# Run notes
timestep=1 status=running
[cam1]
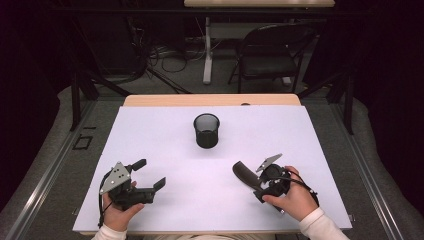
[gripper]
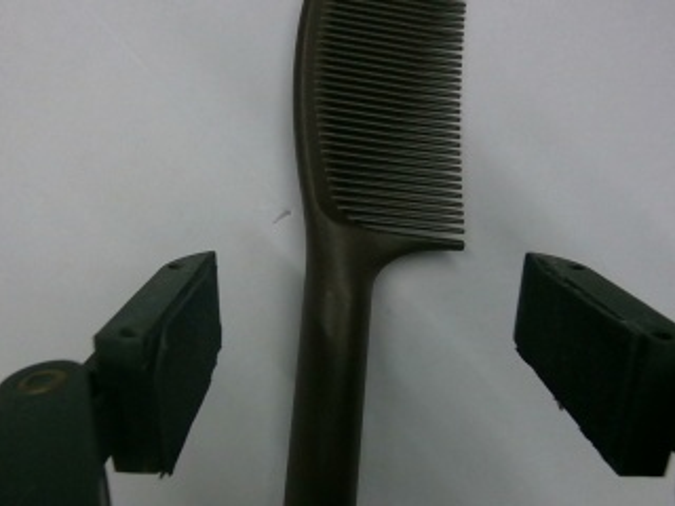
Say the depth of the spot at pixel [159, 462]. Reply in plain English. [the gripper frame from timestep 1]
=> The estimated depth of the spot at pixel [159, 462] from the camera is 2.7 in.
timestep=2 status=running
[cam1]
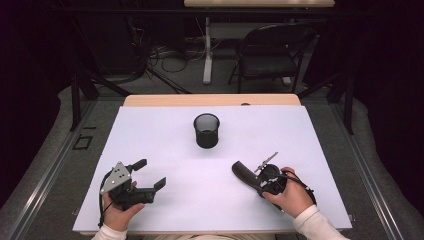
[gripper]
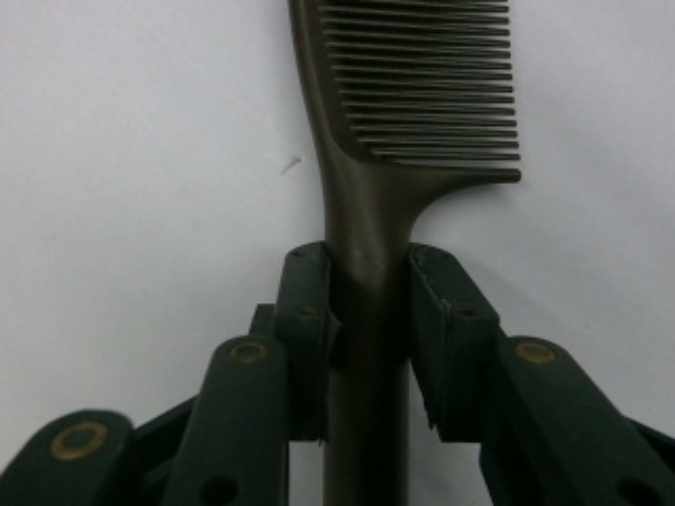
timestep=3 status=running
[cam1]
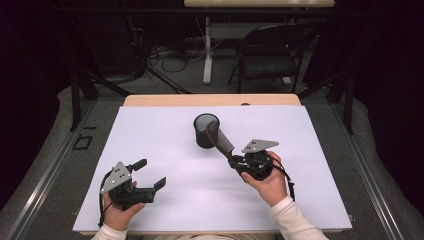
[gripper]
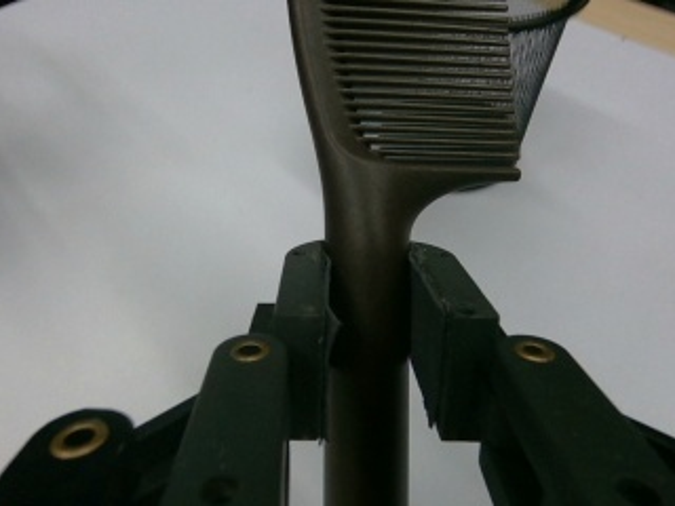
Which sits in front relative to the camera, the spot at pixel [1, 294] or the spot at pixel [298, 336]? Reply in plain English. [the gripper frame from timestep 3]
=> Out of the spot at pixel [1, 294] and the spot at pixel [298, 336], closest to the camera is the spot at pixel [298, 336].
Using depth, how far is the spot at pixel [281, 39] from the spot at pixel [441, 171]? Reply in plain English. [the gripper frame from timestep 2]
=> Measured in 3D, the distance from the spot at pixel [281, 39] to the spot at pixel [441, 171] is 2.2 in.
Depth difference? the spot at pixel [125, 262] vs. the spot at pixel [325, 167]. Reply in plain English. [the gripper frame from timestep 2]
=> The distance from the camera to the spot at pixel [125, 262] exceeds that to the spot at pixel [325, 167] by 1.1 in.
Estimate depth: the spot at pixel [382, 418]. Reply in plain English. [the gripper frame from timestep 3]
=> Measured from the camera, the spot at pixel [382, 418] is 3.3 in away.
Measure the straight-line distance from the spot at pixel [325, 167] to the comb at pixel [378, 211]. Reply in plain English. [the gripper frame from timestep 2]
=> A straight line from the spot at pixel [325, 167] to the comb at pixel [378, 211] would be 0.5 in long.
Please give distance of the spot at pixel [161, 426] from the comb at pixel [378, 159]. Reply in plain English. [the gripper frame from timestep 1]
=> The estimated distance from the comb at pixel [378, 159] to the spot at pixel [161, 426] is 3.8 in.
